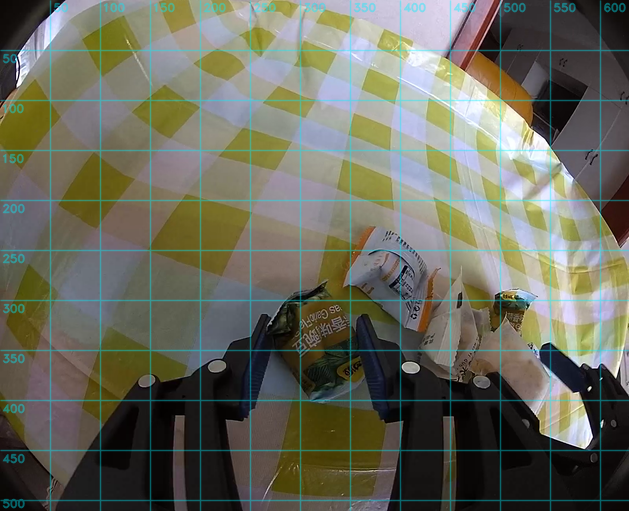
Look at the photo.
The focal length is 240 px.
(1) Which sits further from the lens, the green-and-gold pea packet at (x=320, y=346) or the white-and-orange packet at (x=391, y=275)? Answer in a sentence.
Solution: When the white-and-orange packet at (x=391, y=275) and the green-and-gold pea packet at (x=320, y=346) are compared by camera distance, the farther is the white-and-orange packet.
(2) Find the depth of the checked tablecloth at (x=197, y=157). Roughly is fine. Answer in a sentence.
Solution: The camera's distance to the checked tablecloth at (x=197, y=157) comes out to 184 mm.
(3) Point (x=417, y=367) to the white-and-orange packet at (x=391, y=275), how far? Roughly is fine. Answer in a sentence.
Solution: Point (x=417, y=367) and the white-and-orange packet at (x=391, y=275) sit about 68 mm from each other.
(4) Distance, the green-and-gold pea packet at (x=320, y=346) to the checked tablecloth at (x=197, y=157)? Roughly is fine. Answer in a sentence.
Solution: A straight line from the green-and-gold pea packet at (x=320, y=346) to the checked tablecloth at (x=197, y=157) would be 188 mm long.
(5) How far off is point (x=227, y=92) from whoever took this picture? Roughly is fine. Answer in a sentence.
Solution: From the viewpoint of this photo, point (x=227, y=92) is 220 mm away.
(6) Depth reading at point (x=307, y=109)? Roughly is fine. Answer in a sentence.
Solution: Along the camera's viewing axis, point (x=307, y=109) is 267 mm out.
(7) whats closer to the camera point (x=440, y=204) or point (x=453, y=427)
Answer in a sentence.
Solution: In the comparison between point (x=440, y=204) and point (x=453, y=427), the closer to the camera is point (x=453, y=427).
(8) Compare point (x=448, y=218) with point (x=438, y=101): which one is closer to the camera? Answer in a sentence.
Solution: Between point (x=448, y=218) and point (x=438, y=101), the one closer to the camera is point (x=448, y=218).
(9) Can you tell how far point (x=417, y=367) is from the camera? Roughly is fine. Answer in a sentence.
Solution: Point (x=417, y=367) appears at a camera distance of 73 mm.
